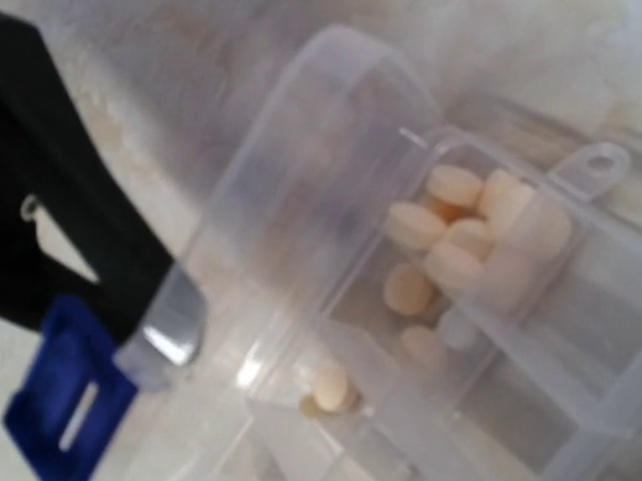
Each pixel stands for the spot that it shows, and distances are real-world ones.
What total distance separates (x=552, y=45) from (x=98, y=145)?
17.8 cm

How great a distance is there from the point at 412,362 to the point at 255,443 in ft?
0.166

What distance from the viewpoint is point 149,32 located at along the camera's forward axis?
0.237 m

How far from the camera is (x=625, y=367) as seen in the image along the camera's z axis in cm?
10.9

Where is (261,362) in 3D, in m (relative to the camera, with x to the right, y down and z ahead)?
(-0.016, 0.032, 0.164)

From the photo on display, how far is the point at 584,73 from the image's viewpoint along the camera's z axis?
126 mm

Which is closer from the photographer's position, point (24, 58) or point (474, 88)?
point (24, 58)

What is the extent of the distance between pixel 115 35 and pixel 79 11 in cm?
4.7

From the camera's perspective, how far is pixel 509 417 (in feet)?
0.397

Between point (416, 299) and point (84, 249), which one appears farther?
point (416, 299)

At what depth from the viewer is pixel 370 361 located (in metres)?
0.144

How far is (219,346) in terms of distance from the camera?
174mm

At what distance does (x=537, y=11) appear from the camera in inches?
5.35

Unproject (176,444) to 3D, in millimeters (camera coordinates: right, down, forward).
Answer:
(-43, 60, 179)

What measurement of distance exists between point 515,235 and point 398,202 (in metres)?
0.032

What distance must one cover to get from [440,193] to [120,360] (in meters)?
0.078

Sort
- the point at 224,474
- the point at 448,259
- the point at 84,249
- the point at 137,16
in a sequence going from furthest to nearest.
the point at 137,16 > the point at 224,474 > the point at 448,259 > the point at 84,249

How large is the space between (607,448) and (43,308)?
0.373 ft

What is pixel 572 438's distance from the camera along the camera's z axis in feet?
0.369

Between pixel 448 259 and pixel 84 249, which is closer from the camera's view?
pixel 84 249

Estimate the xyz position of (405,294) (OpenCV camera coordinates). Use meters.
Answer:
(0.019, 0.012, 0.141)

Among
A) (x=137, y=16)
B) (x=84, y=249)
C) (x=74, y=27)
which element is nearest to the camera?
(x=84, y=249)

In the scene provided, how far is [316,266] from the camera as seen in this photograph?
16.0cm
